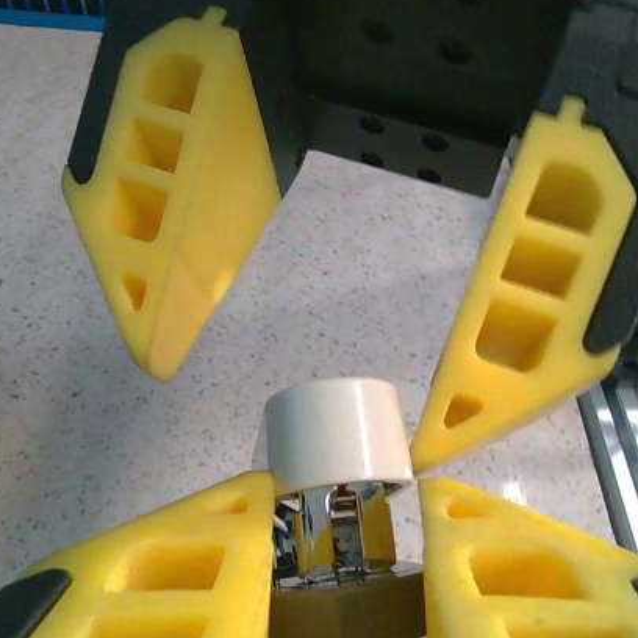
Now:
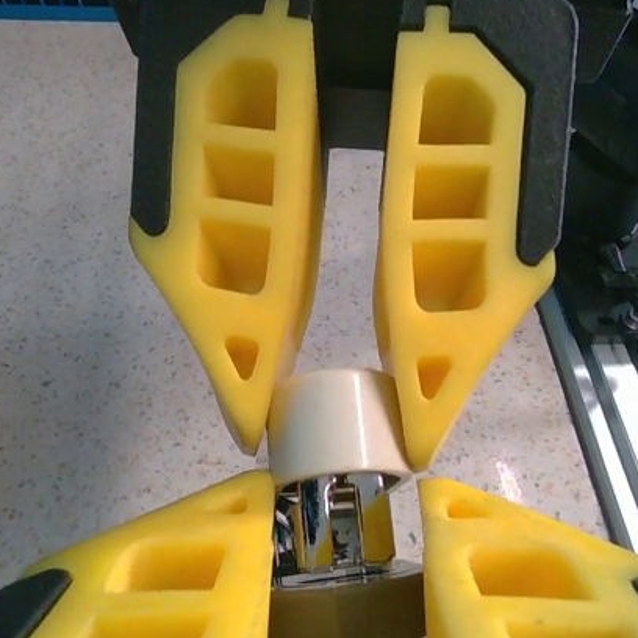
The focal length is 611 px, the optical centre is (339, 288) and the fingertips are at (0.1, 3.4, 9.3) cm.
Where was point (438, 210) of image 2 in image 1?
[524, 279]
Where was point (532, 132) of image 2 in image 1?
[631, 235]
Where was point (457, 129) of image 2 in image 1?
[561, 211]
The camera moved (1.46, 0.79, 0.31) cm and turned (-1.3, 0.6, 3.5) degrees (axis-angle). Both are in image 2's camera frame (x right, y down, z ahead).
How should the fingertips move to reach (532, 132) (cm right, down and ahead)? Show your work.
Same point in image 1: (631, 235)
Lens distortion: small
Corrected for the turn = (631, 235) rotated by (1.3, -0.6, -3.5) degrees = (620, 204)
Shift in x = 620 − 532 = 88 px
Pixels from centre = 620 − 339 = 281 px
Depth = (focal length × move right − pixels from centre × move ahead) / shift = (611 × 1.46 − 281 × 0.31) / 88 = (892.06 − 87.11) / 88 = 804.95 / 88 = 9.1 cm
Right of the camera = (x − centre x) × depth / focal length = (532 − 339) × 9.1 / 611 = 2.9 cm
Down from the camera = (y − centre y) × depth / focal length = (132 − 288) × 9.1 / 611 = -2.3 cm
From the fingertips = (right, down, depth) − fingertips = (2.9, -2.3, 9.1) − (0.1, 3.4, 9.3) = (2.8, -5.7, -0.2) cm
Between the fingers? no
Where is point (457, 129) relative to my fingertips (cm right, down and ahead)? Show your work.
Same point in image 1: (561, 211)
Lens distortion: small
Corrected for the turn = (561, 211) rotated by (1.3, -0.6, -3.5) degrees = (549, 184)
Shift in x = 549 − 457 = 92 px
Pixels from centre = 549 − 339 = 210 px
Depth = (focal length × move right − pixels from centre × move ahead) / shift = (611 × 1.46 − 210 × 0.31) / 92 = (892.06 − 65.1) / 92 = 826.96 / 92 = 9.0 cm
Right of the camera = (x − centre x) × depth / focal length = (457 − 339) × 9.0 / 611 = 1.7 cm
Down from the camera = (y − centre y) × depth / focal length = (129 − 288) × 9.0 / 611 = -2.3 cm
From the fingertips = (right, down, depth) − fingertips = (1.7, -2.3, 9.0) − (0.1, 3.4, 9.3) = (1.6, -5.7, -0.3) cm
Between the fingers? no
